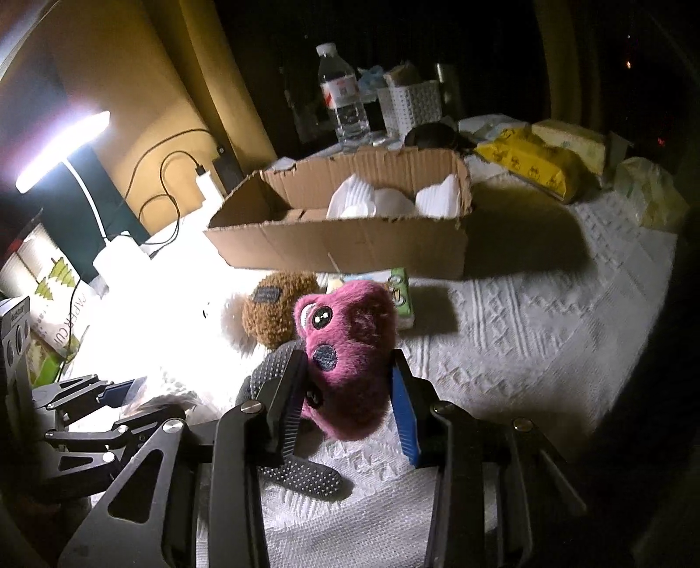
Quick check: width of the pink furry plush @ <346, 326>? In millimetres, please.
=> Something like 35mm.
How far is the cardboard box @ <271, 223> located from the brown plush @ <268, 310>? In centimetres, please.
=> Roughly 7.2cm.
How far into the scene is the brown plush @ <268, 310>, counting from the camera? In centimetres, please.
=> The depth is 20.4cm.
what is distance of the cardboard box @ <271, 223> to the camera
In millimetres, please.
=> The depth is 215mm.
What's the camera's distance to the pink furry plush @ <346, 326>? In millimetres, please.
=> Roughly 114mm.
